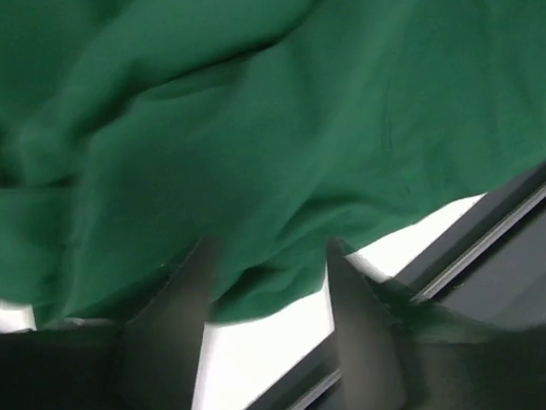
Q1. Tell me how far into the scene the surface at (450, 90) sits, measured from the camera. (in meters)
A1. 0.250 meters

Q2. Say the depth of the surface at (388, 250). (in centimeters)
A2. 27.6 centimeters

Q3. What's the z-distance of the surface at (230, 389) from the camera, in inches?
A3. 11.4 inches

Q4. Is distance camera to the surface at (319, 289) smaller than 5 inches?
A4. no

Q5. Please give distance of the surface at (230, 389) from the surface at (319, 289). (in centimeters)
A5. 9.7 centimeters

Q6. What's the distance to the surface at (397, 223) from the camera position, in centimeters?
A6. 26.4 centimeters

